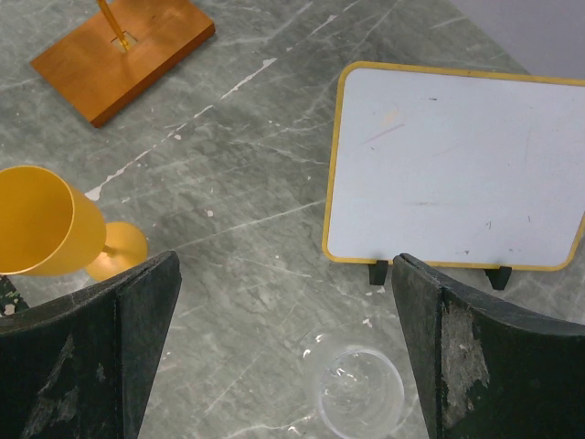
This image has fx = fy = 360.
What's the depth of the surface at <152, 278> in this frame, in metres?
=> 0.119 m
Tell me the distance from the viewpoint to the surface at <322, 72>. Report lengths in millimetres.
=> 497 mm
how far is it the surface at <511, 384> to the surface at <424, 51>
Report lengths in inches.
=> 21.3 in
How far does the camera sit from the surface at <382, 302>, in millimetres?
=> 425 mm
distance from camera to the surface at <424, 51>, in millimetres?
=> 516 mm
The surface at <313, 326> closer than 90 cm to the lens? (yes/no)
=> yes
